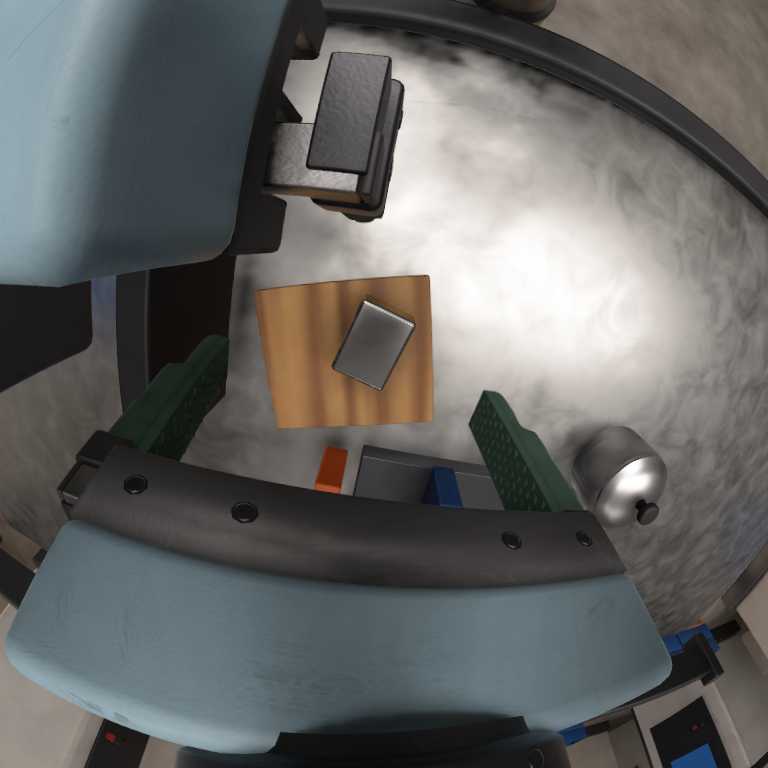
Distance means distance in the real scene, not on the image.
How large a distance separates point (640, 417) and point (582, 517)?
0.454 metres

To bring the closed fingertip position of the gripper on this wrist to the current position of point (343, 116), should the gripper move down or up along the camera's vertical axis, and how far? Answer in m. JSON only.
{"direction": "up", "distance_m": 0.037}

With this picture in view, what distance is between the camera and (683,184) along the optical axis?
0.291 metres

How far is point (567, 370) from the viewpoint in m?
0.387

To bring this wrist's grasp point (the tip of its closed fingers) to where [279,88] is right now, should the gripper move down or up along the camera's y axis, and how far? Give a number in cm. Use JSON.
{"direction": "up", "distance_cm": 3.9}

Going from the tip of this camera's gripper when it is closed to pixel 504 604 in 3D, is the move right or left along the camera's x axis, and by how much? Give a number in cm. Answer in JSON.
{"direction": "right", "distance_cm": 3.1}

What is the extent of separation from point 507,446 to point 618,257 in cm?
34.6

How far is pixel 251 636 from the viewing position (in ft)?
0.119

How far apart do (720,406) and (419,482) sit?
0.507m

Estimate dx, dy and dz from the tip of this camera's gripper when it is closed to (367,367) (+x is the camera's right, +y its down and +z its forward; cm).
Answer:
(-0.4, -1.5, 18.3)

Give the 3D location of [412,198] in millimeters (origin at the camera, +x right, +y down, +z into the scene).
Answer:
(28, -183, 324)

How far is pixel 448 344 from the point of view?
379 millimetres

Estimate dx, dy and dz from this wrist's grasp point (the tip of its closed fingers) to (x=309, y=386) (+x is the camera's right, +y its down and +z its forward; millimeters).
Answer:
(-69, 3, 233)

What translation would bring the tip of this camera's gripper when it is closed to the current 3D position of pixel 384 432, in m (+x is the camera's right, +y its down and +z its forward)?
(0.012, 0.057, 0.268)

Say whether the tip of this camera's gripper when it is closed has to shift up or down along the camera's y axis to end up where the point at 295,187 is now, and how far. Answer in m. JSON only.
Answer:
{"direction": "up", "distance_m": 0.028}

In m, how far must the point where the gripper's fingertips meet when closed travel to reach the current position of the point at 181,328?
0.149

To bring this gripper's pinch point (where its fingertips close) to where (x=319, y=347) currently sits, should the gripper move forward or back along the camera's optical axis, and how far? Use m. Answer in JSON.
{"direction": "forward", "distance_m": 0.216}

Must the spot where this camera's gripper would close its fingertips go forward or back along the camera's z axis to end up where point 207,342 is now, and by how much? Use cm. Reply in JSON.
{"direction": "back", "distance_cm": 2.5}

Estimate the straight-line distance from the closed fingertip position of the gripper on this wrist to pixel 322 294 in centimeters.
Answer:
22.1

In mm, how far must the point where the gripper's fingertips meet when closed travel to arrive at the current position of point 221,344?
58
